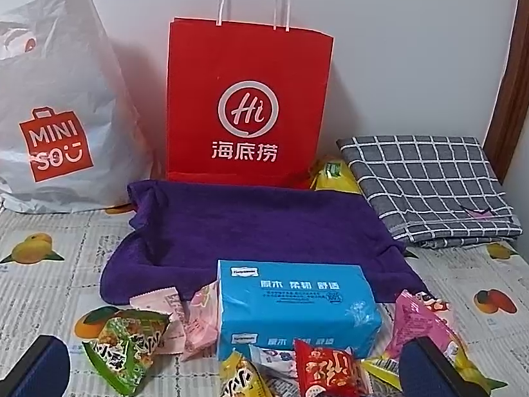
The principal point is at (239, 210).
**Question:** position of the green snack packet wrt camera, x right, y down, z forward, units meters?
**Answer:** (-0.086, 0.093, 0.312)

